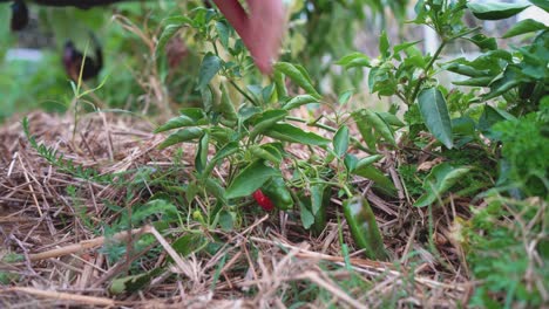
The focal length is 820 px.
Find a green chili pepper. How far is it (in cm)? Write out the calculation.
Pixel: (364, 227)
Opposite edges: (351, 198), (383, 260)
Span in pixels = sqrt((383 - 351)**2 + (260 - 198)**2) = 70 px
True span ~ 7.5 cm
Distance = focal length * true span / span in pixels = 820 * 7.5 / 70 = 87.9 cm
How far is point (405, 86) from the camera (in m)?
0.971
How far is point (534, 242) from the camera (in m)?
0.750
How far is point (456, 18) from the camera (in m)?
0.920
